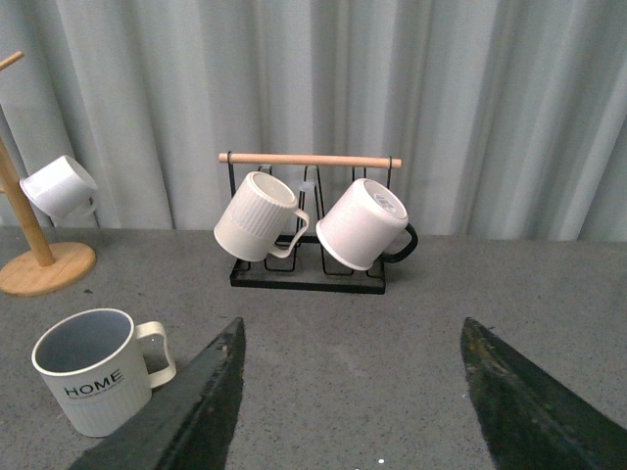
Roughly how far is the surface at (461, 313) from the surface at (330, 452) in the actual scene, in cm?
~26.4 centimetres.

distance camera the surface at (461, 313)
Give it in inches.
~20.5 inches.

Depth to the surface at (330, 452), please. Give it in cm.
~35.7 centimetres.

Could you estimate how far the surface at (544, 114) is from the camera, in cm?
~58.7 centimetres.

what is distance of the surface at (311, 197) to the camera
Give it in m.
~0.548 metres.

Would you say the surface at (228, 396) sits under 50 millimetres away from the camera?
No.

